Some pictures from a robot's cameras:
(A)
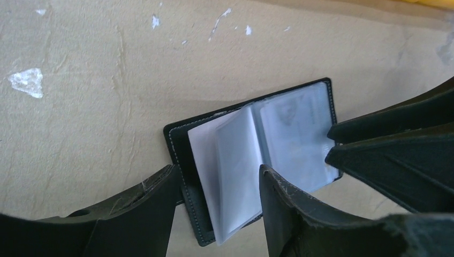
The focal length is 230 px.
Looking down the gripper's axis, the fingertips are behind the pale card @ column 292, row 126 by 2.1 inches.
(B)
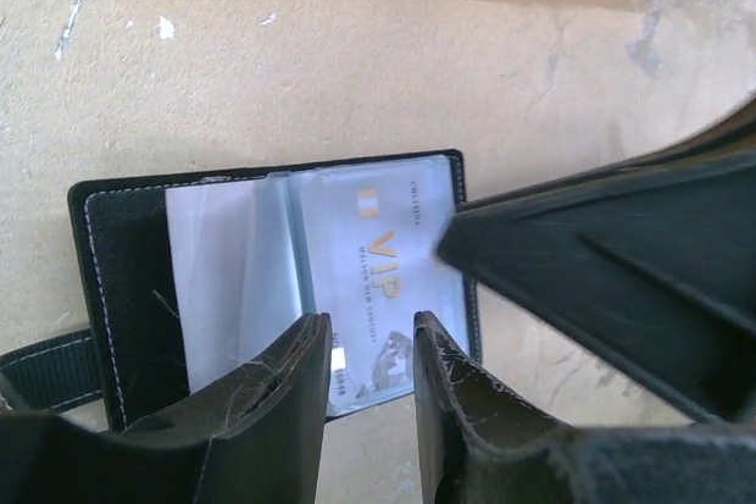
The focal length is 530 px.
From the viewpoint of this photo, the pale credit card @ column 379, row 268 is 8.1 inches away.
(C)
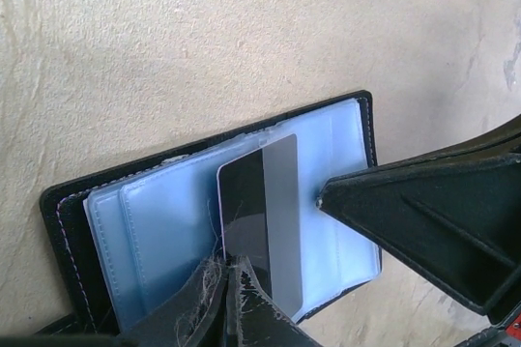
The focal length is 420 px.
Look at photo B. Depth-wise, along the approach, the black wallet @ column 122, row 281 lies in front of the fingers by 0.7 inches.
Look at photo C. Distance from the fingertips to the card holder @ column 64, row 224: 2.2 inches.
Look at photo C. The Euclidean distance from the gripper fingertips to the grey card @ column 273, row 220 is 1.2 inches.
